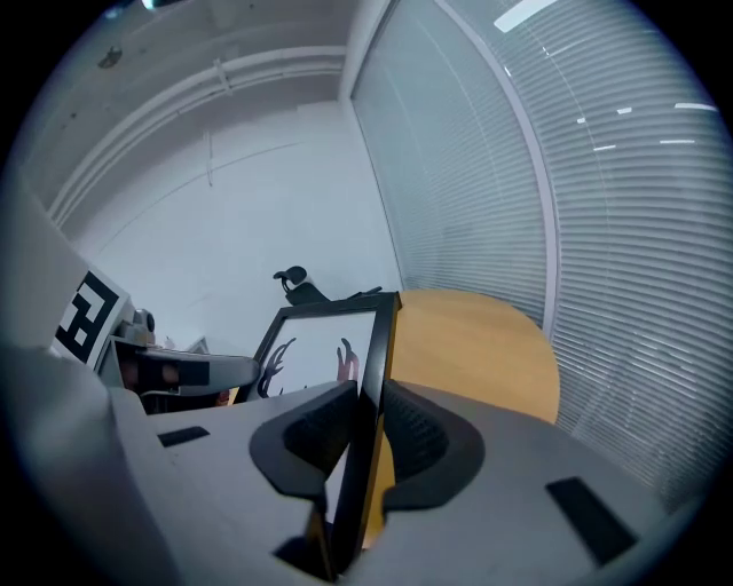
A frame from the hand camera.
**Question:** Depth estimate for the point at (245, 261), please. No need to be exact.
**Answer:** It's about 143 cm away.

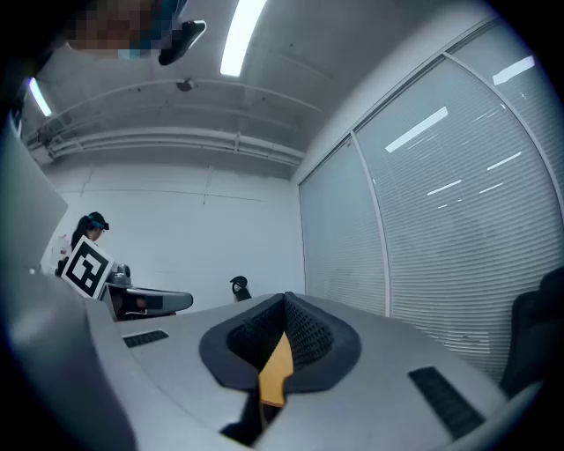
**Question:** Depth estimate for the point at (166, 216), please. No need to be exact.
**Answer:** It's about 164 cm away.

